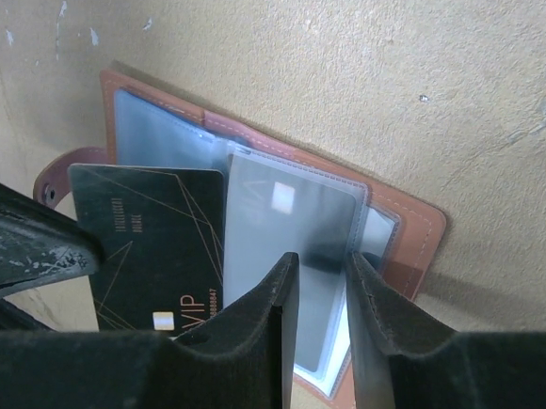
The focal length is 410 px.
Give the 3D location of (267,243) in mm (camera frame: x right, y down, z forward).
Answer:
(-2, 16, 166)

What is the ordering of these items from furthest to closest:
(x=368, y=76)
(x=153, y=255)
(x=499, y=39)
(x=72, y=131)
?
(x=72, y=131)
(x=153, y=255)
(x=368, y=76)
(x=499, y=39)

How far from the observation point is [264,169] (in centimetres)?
15.7

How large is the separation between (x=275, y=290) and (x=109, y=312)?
0.353 ft

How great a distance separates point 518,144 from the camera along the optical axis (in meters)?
0.106

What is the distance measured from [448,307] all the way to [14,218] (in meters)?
0.155

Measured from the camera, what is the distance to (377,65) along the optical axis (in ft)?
0.403

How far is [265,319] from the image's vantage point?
0.085m

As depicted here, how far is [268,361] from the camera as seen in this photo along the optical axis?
78 millimetres

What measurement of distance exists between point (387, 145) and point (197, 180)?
75 millimetres

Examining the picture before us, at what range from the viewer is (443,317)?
0.452 feet

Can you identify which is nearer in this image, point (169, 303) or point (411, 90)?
point (411, 90)

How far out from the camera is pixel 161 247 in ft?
0.570

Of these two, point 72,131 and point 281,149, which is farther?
point 72,131

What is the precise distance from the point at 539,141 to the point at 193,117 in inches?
4.98

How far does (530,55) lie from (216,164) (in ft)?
0.373

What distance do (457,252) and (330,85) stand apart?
0.069 m

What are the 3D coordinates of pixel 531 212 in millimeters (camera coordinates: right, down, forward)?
(75, 2, 110)

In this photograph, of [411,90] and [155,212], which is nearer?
[411,90]

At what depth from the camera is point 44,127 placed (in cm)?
24.9

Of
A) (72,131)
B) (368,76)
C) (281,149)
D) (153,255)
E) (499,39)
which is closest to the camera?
(499,39)

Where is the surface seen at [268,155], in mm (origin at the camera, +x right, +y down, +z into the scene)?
(-1, -18, 156)

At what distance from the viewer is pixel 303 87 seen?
0.141 meters
